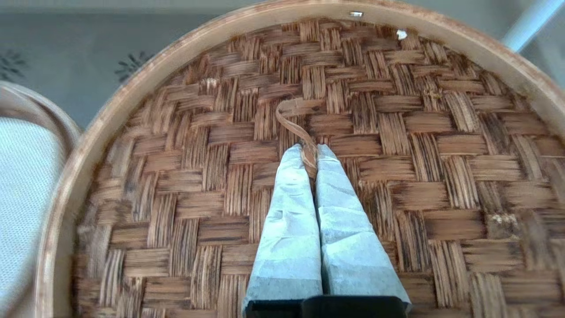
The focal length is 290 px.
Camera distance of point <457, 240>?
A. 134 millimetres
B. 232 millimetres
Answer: A. 134 millimetres
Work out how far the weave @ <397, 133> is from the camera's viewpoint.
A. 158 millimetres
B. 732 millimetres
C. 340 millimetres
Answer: A. 158 millimetres
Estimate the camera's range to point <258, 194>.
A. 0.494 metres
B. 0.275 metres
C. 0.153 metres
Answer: C. 0.153 metres
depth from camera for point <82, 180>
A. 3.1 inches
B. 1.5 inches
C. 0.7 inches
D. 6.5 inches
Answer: D. 6.5 inches
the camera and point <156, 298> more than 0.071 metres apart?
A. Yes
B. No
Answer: A. Yes
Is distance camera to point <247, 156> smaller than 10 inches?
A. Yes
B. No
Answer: A. Yes
